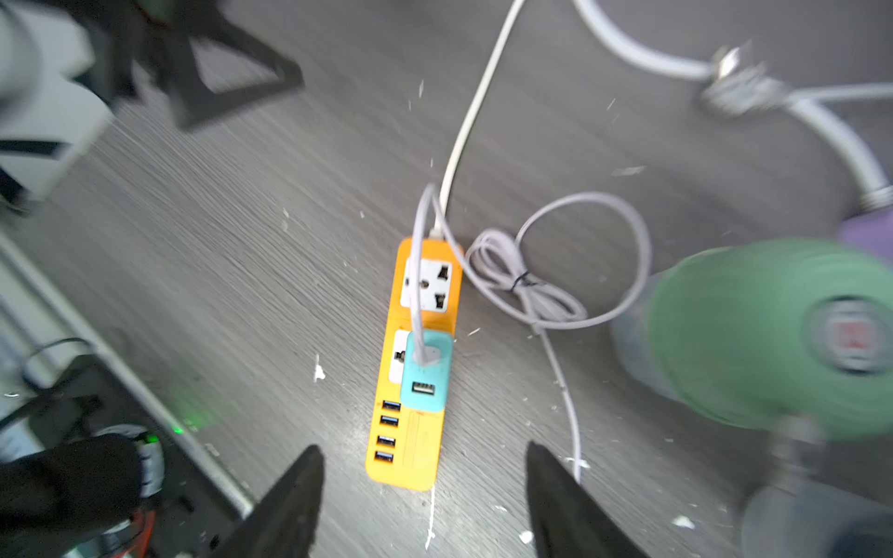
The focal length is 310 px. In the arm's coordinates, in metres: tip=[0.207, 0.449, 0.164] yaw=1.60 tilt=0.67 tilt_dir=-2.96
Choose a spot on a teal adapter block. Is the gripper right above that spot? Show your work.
Teal adapter block: at (426, 380)
Where the gripper would land: (455, 391)
Error right in the picture ≈ -0.014 m
Error up in the picture ≈ 0.013 m
Picture right, in the arm's axes = (cos(yaw), sin(yaw)) = (cos(1.60), sin(1.60)) = (-0.029, 1.000)
Picture up, in the arm's axes = (-sin(yaw), cos(yaw)) = (-1.000, -0.029)
Move = error right * picture right + error up * picture up = -0.014 * (-0.029, 1.000) + 0.013 * (-1.000, -0.029) = (-0.013, -0.014) m
Target = tip + move = (0.207, 0.449) + (-0.013, -0.014) = (0.194, 0.435) m
Distance to move = sqrt((-0.013)^2 + (-0.014)^2) = 0.019 m
Lined up (within 0.02 m)? 0.019 < 0.02, so yes
